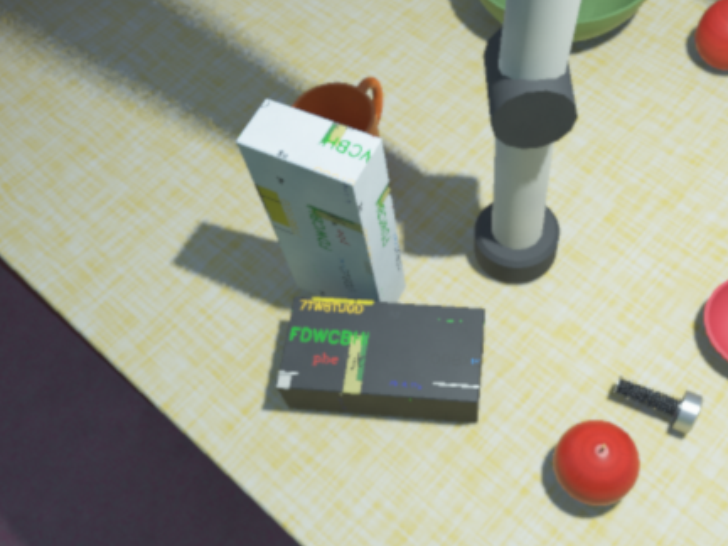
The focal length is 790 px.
Tell me how far into the scene the box at (326,203) sits, measured from the camera. Reply in plain English.

Depth: 517 millimetres.

So how far away from us is the surface at (300,390) in this picture? Reply in plain English.

577 millimetres, roughly.

How far into the scene is the bolt at (664,403), counting from the camera? Reply in plain English.

Approximately 560 millimetres.

Distance of the box at (326,203) relative to the bolt at (664,403)? Reply in plain English.

Approximately 286 millimetres.

camera-to-surface at (10,289) minus camera-to-surface at (391,289)? Reply in plain English.

Approximately 1168 millimetres.

Depth reading at the surface at (344,317)? Reply in plain English.

It's 599 millimetres away.

What's the distance from my viewpoint to the surface at (329,349)? Reply in plain English.

587 millimetres or so.

Give the 3D distance separating the surface at (391,289) and the surface at (10,289). Reply in plain English.

Straight line: 1417 millimetres.

